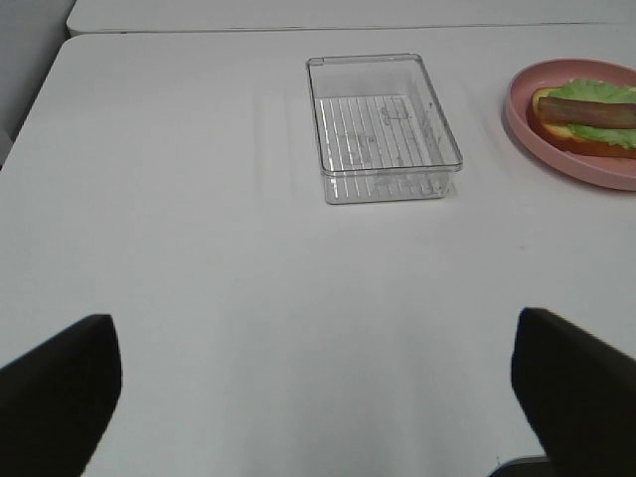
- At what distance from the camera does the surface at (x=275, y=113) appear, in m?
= 0.571
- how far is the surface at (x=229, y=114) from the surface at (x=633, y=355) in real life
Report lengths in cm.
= 45.2
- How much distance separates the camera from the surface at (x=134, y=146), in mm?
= 531
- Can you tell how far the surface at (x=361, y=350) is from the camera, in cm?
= 38.0
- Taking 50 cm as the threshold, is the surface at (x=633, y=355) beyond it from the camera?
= no
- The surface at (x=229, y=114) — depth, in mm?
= 568
